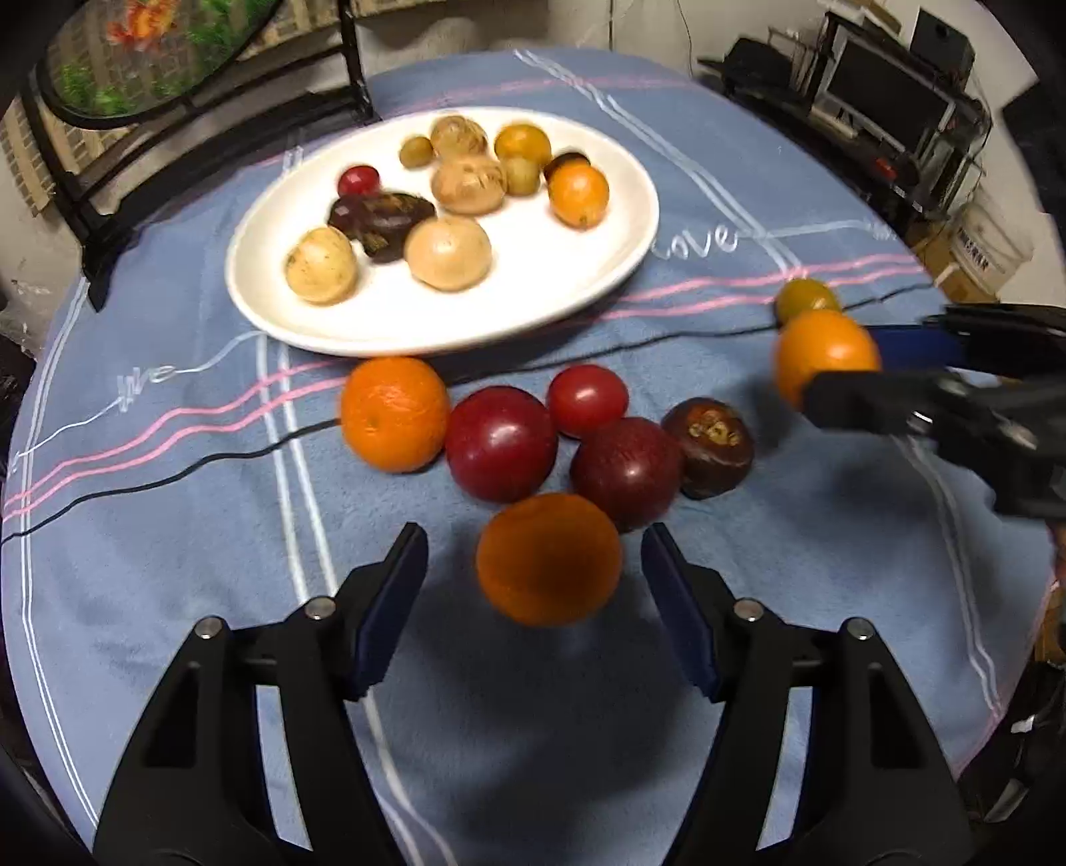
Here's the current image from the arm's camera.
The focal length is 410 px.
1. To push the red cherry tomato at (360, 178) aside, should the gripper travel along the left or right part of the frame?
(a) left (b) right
a
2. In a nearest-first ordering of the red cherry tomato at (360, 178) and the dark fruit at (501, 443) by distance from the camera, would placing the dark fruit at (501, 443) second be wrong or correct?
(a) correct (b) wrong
b
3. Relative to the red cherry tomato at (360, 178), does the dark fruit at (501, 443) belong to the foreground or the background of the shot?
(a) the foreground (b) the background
a
